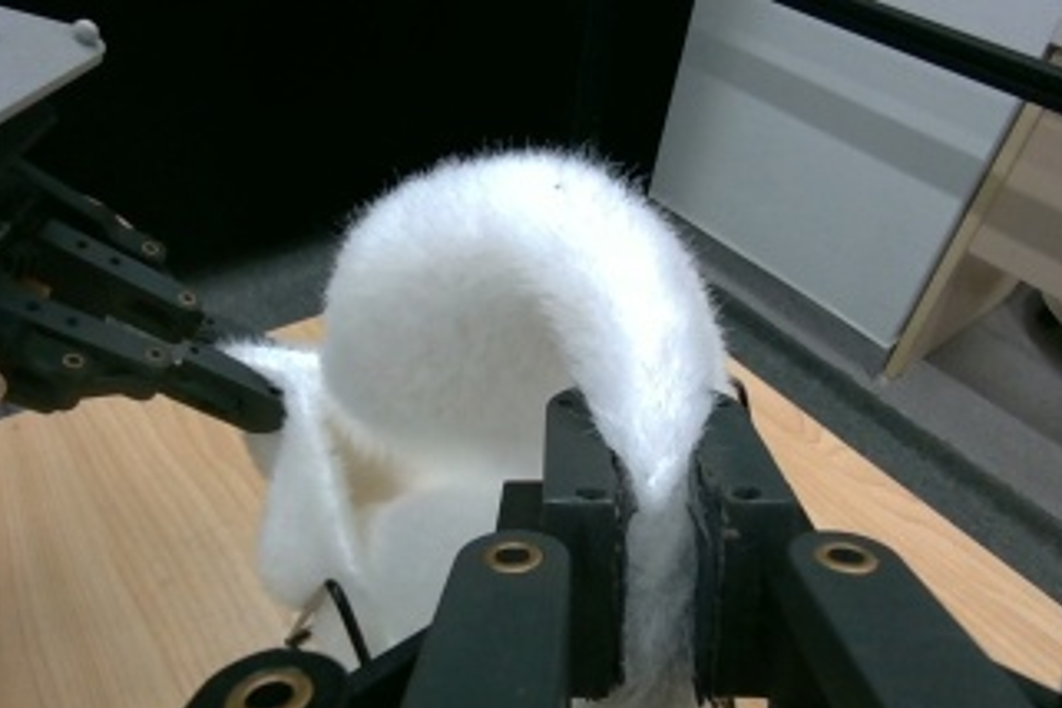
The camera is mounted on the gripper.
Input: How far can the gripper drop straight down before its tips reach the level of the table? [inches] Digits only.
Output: 10.5
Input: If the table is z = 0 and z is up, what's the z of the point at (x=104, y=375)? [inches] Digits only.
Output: 7.4
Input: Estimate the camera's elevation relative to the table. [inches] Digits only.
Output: 13.6
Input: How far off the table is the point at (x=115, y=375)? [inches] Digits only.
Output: 7.4
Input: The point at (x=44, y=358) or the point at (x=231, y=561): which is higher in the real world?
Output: point at (x=44, y=358)
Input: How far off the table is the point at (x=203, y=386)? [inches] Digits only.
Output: 7.0
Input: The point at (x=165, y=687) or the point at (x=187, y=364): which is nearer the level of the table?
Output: point at (x=165, y=687)
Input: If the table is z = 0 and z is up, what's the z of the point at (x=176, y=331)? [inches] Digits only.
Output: 7.1
